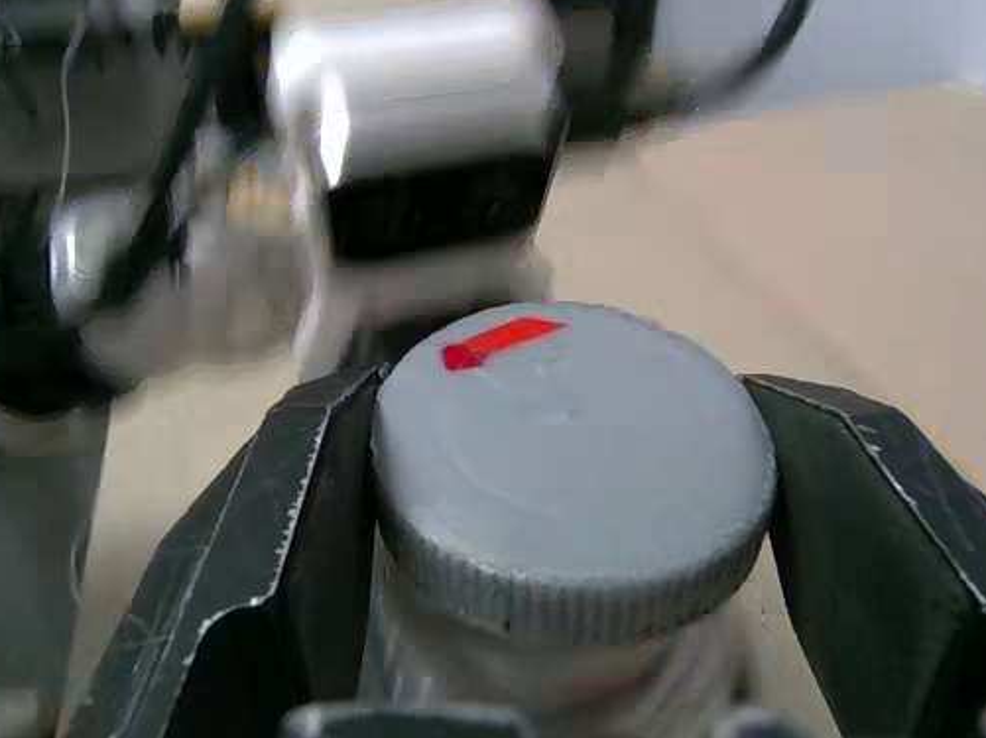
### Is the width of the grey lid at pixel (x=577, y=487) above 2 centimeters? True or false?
True

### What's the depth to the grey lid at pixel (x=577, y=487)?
83 millimeters

